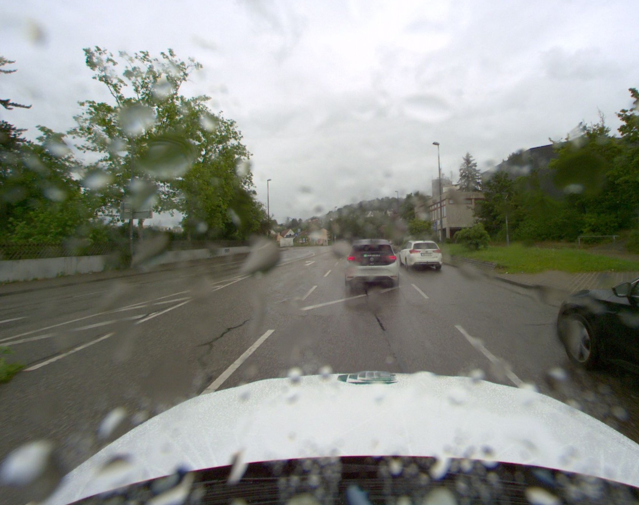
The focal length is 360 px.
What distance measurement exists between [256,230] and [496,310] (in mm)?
45253

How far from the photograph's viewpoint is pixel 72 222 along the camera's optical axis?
2085cm

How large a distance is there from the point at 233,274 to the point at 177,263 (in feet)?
39.7

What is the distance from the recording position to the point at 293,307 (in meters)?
8.45

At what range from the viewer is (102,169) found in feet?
108

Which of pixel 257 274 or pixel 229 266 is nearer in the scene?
pixel 257 274

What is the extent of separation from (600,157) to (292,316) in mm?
26620

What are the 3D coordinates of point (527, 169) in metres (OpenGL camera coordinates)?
(23.58, 9.26, -37.81)

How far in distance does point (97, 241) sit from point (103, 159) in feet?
57.5

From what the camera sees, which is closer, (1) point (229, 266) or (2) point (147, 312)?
(2) point (147, 312)

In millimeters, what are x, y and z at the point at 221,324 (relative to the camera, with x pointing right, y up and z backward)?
(-1773, -1302, -7014)

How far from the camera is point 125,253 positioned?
900 inches

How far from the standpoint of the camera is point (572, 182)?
1212 inches

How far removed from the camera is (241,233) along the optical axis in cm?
5370

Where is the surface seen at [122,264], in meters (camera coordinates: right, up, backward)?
(-11.35, -0.65, -22.63)

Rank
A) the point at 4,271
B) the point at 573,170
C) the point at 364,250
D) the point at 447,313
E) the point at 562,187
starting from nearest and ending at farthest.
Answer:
the point at 447,313 < the point at 364,250 < the point at 4,271 < the point at 573,170 < the point at 562,187

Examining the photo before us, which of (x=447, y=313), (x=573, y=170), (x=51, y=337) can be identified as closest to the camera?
(x=51, y=337)

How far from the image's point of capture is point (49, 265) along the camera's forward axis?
18.3 metres

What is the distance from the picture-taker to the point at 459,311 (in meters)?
7.37

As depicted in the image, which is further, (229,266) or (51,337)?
(229,266)

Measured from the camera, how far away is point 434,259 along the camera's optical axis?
16.3 metres

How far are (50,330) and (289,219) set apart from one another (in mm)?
72632

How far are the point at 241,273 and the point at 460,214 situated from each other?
38.4 metres
